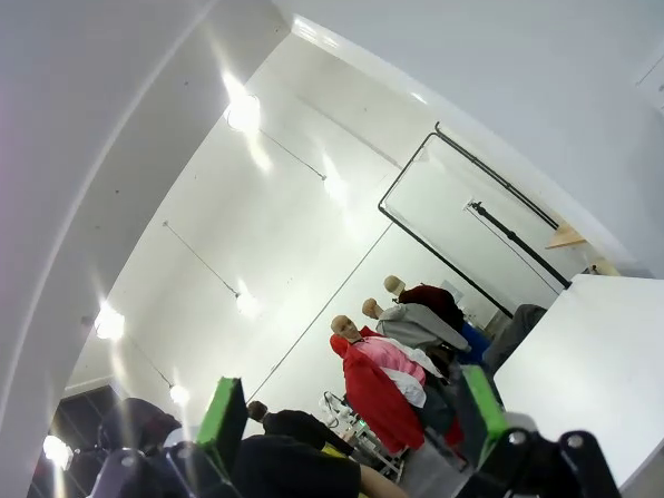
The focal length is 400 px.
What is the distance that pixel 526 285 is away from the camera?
338.5 cm

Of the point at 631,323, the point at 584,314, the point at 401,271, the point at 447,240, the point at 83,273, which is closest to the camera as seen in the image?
the point at 631,323

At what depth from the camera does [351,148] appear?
605.2 centimetres

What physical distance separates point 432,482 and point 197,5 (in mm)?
3913

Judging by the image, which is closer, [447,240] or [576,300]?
[576,300]

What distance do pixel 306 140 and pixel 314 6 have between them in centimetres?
474.2

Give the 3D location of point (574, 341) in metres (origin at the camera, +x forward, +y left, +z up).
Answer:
(1.092, -0.774, -0.289)

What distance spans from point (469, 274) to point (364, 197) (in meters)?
2.764

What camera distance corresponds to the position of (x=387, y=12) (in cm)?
130.9

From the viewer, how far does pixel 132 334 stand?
6208mm

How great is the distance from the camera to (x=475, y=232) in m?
3.507

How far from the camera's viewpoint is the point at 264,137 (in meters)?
6.112

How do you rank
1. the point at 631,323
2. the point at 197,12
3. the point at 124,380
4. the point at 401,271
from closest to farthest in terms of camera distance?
the point at 631,323, the point at 197,12, the point at 401,271, the point at 124,380

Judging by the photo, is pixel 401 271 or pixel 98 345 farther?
pixel 98 345

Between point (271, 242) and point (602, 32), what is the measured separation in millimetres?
5390

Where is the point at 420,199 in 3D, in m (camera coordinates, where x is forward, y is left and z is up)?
(3.623, -0.816, 0.455)

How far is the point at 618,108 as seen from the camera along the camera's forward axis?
1.051m

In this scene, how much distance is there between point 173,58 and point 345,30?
2.186 ft

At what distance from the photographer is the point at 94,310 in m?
1.759

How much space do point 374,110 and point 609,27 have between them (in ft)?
17.277

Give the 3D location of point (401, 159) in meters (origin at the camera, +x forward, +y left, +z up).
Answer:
(5.953, -1.058, 1.363)

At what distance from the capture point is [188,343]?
20.032 feet

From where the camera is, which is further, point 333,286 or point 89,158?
point 333,286
